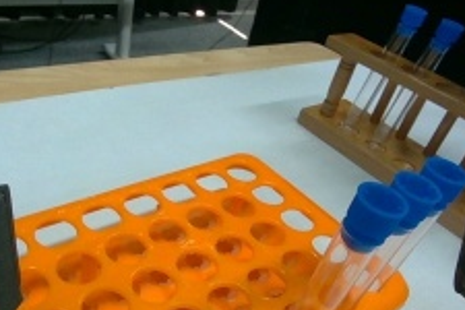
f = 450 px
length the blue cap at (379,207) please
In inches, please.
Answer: 0.9 inches
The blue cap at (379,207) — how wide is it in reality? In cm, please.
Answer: 1.5 centimeters
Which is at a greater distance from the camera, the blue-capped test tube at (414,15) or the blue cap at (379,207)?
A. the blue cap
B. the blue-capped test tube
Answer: B
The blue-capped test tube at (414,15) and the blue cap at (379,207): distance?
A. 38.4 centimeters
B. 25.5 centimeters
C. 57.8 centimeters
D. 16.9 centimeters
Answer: B
